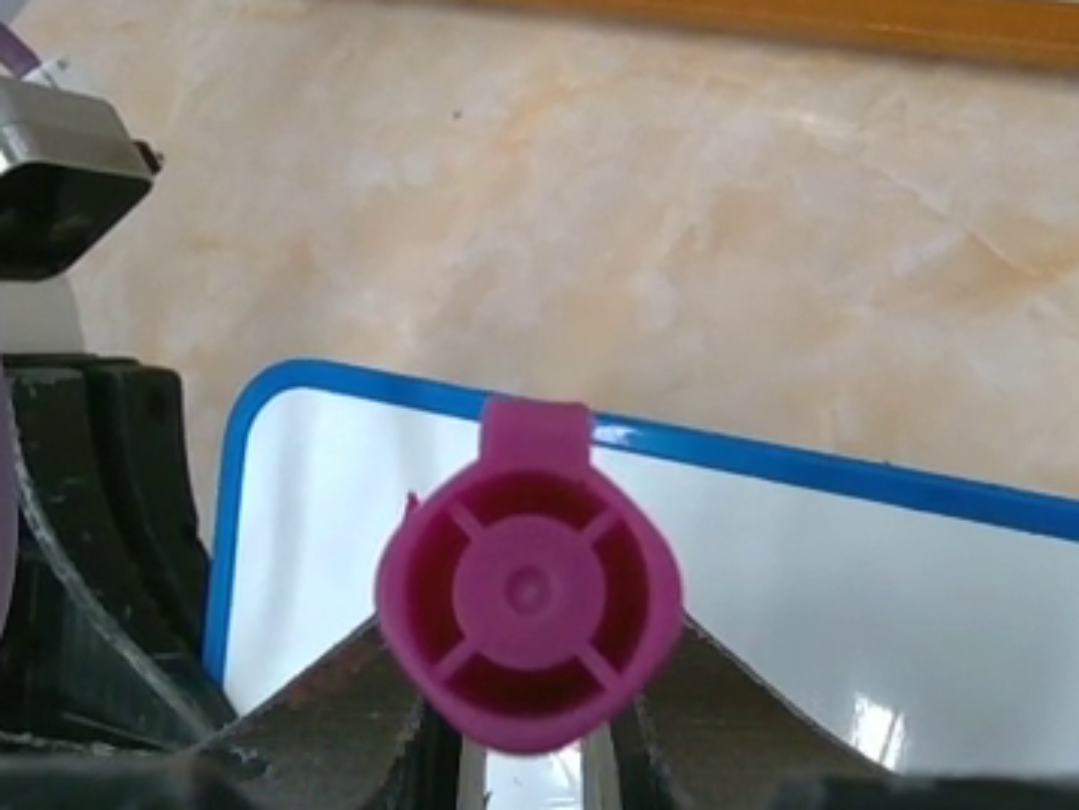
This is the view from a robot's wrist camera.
**Question:** I'm about to grab the magenta marker. How wide is it? Answer in inches. Digits only.
**Answer:** 0.7

**Question:** Tell me how far into the scene the whiteboard sits, measured from the camera. Answer in inches. Digits only.
**Answer:** 7.0

**Question:** Depth to the magenta marker, please. Answer in inches. Digits only.
**Answer:** 2.8

